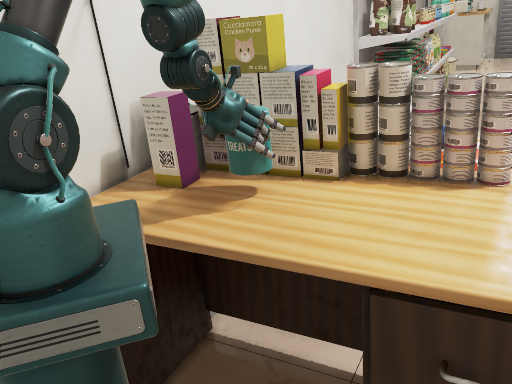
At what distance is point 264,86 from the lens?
1131 millimetres

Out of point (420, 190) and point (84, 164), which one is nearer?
point (420, 190)

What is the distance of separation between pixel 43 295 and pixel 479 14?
23.851ft

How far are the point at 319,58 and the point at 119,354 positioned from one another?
2.158 metres

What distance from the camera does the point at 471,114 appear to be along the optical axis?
0.979 meters

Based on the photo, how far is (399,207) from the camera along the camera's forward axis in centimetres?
95.5

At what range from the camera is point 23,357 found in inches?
21.08

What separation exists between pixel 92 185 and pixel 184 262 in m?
0.457

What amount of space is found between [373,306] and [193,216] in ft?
1.466

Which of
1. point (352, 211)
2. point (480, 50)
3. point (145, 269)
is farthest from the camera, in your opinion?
point (480, 50)

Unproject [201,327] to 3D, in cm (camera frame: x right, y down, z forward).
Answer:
(-20.0, 49.6, 166.3)

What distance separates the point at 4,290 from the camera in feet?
1.804

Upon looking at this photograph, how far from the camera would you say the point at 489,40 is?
759.6 centimetres

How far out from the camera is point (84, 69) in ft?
3.769

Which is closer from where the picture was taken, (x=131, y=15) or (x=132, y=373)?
(x=131, y=15)

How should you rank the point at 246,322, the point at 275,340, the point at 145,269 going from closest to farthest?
the point at 145,269, the point at 275,340, the point at 246,322

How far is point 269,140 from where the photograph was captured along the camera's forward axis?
105.4 centimetres

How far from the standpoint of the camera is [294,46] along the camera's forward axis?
87.63 inches

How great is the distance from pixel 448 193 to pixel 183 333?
3.301 ft

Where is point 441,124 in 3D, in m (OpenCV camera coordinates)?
(0.422, -0.153, 1.032)

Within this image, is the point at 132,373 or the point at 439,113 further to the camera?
the point at 132,373

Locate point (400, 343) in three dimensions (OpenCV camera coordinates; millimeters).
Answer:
(239, 251, 751)

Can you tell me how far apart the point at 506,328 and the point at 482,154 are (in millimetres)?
467
